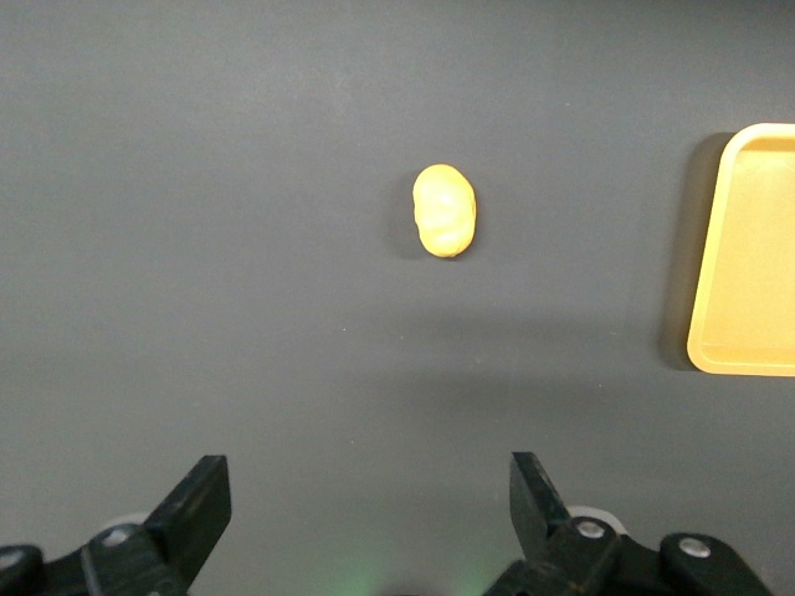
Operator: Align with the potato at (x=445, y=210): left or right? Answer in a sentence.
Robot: To bring the tool in line with the potato at (x=445, y=210), nudge it right.
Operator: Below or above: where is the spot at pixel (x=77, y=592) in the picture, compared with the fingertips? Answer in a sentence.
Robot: In the picture, the spot at pixel (x=77, y=592) is below the fingertips.
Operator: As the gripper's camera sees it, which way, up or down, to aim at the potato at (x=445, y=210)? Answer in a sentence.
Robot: To point right at the potato at (x=445, y=210), the image-frame shift for the gripper is up.
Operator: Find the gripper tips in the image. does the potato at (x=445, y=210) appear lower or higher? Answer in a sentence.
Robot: In the image, the potato at (x=445, y=210) appears higher than the gripper tips.
